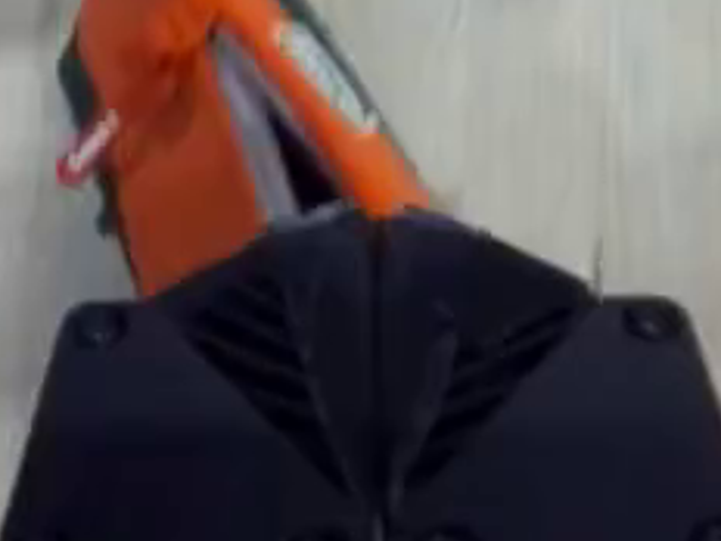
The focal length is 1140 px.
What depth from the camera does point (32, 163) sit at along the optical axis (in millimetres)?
348

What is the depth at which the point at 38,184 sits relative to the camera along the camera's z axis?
348 millimetres

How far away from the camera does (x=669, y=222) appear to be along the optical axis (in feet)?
1.198

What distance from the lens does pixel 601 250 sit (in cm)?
36.2

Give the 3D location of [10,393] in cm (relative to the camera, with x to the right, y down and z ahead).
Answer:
(-10.3, 3.6, 34.3)

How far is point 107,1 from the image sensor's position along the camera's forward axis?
0.966ft

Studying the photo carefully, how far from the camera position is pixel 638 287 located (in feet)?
1.187

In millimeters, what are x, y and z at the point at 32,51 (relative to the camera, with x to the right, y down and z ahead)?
(-102, -69, 351)

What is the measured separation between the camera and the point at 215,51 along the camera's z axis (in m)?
0.260

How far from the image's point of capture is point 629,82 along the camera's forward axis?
0.368 metres

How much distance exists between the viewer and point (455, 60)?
36.3 cm
